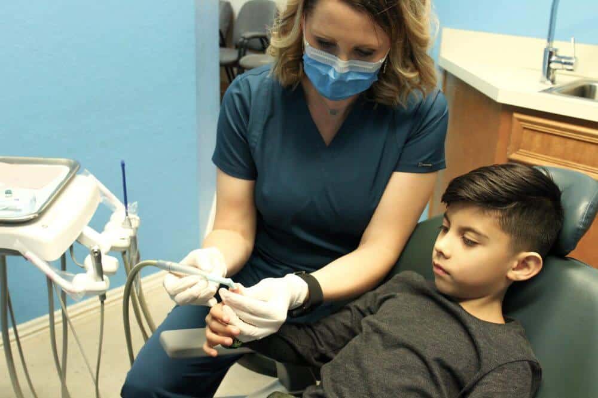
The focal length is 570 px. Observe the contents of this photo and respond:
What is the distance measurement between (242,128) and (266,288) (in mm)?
404

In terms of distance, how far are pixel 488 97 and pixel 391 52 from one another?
1097mm

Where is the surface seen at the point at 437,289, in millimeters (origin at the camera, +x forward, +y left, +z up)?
(1112, -269, -176)

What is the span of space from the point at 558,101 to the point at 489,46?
0.87 m

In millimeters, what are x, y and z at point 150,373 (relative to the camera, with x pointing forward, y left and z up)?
(1154, 299, -353)

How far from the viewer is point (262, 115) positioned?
126 centimetres

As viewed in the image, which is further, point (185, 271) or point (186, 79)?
point (186, 79)

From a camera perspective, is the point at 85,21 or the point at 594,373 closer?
the point at 594,373

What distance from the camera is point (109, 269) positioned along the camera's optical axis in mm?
1065

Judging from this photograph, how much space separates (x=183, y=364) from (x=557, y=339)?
710 mm

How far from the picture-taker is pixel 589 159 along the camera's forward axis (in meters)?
1.78

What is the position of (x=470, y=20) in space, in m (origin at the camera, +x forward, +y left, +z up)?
(2.62, -0.79, 0.82)

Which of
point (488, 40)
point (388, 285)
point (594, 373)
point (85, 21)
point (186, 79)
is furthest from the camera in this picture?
point (488, 40)

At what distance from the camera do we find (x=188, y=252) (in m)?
2.28

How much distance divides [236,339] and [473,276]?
447 millimetres

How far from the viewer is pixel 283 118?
4.16 feet

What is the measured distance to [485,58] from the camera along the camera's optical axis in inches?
102

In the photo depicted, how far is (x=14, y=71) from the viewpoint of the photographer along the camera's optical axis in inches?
65.3

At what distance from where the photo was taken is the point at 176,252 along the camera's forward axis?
7.41 ft

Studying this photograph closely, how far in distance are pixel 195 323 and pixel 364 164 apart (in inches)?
19.6

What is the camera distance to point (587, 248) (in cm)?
181

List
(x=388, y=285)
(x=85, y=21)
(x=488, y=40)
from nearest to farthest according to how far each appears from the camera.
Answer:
(x=388, y=285) → (x=85, y=21) → (x=488, y=40)

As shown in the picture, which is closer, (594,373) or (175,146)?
(594,373)
